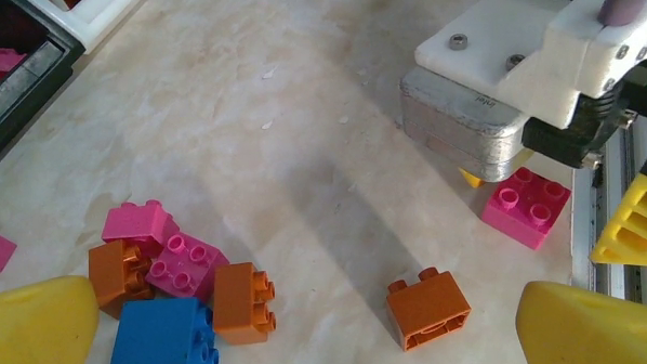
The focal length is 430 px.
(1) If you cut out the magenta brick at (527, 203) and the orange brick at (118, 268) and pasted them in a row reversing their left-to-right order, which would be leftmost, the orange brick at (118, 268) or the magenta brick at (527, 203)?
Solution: the magenta brick
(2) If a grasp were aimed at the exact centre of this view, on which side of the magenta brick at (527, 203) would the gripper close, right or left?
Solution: left
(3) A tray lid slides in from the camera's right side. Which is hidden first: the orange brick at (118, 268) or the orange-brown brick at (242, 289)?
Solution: the orange-brown brick
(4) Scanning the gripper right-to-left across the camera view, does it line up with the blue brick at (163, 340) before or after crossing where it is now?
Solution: after
